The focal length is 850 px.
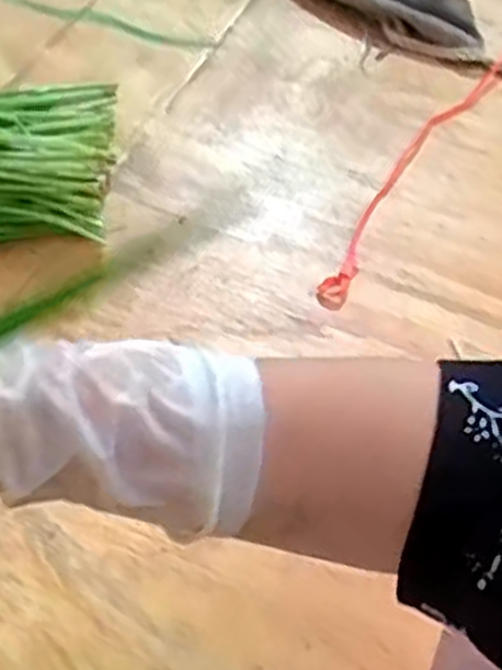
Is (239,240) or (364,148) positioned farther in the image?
(364,148)

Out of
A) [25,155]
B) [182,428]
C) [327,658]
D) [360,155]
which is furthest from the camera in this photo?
[360,155]

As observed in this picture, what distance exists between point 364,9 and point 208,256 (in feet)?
1.00

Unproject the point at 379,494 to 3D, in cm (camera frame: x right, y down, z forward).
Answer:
(4.0, 4.9, 25.6)

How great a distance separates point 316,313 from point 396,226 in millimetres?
101

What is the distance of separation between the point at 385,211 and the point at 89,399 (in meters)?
0.42

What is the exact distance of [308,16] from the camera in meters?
0.74

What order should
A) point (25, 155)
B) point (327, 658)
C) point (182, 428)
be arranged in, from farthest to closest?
point (25, 155) > point (327, 658) > point (182, 428)

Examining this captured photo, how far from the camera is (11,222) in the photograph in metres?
0.54

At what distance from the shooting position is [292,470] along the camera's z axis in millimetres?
255

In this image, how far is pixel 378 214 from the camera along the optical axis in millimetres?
605

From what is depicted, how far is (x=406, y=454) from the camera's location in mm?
256

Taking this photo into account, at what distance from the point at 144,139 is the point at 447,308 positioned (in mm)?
256

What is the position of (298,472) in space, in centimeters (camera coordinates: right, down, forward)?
(1.5, 4.2, 25.5)

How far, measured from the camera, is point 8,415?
211mm

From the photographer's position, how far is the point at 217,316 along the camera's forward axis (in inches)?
21.65

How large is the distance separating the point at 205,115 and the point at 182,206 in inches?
3.99

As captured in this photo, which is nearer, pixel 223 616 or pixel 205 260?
pixel 223 616

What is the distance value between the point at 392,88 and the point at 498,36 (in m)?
0.15

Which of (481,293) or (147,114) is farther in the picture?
(147,114)

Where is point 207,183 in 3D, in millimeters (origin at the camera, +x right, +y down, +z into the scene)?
(-30, -107, 618)

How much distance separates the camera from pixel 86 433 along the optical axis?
0.22 metres

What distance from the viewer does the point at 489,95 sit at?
2.305ft
